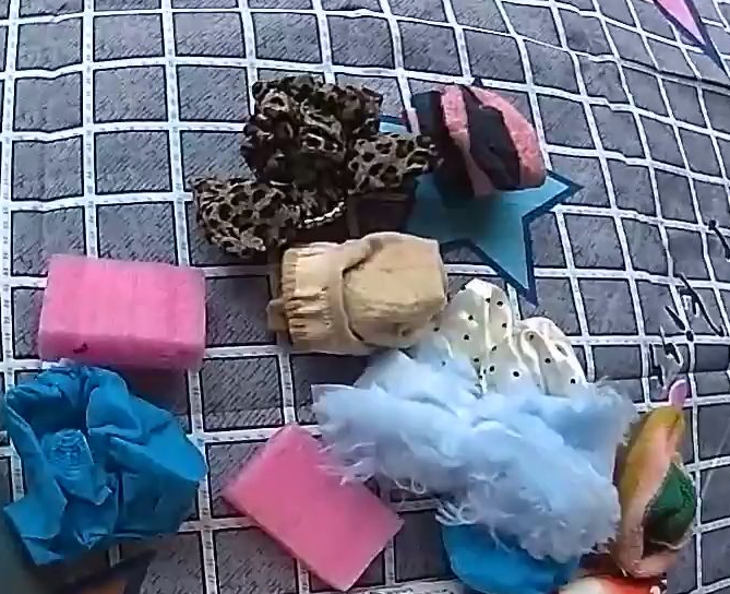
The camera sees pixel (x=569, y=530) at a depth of 232 millimetres.
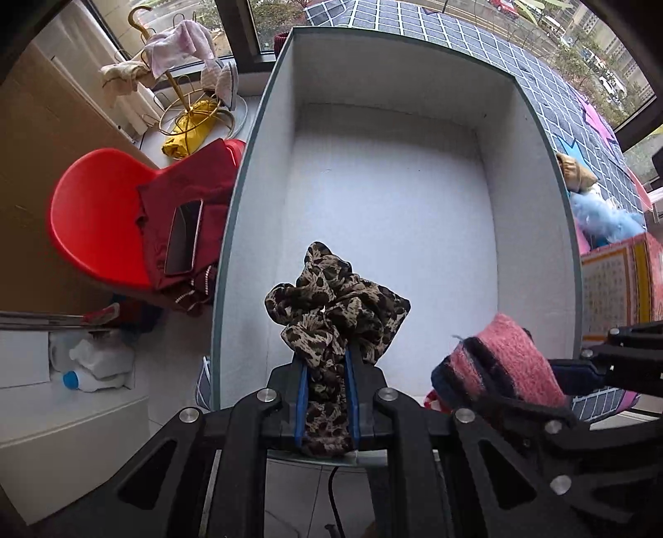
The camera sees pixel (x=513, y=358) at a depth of 89 millimetres.
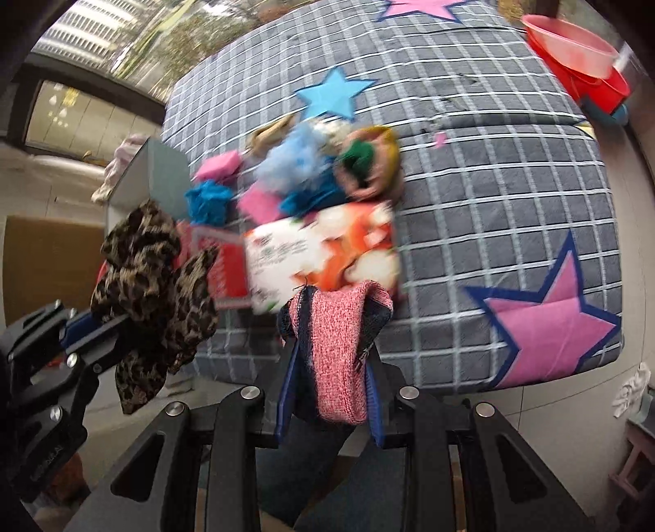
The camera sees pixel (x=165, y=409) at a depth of 63 millimetres.
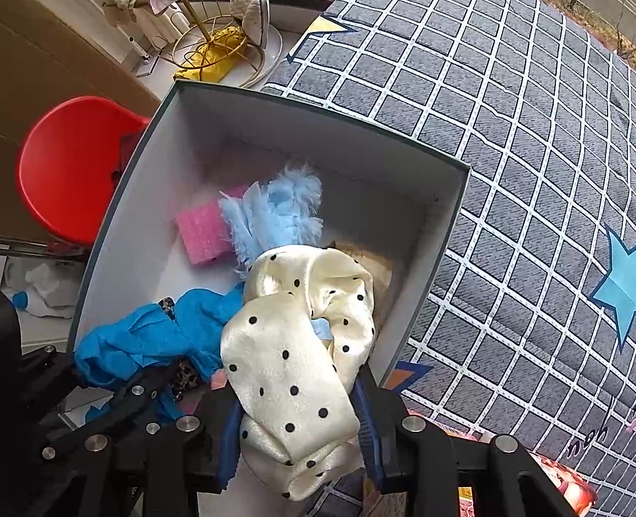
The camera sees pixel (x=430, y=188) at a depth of 199 millimetres.
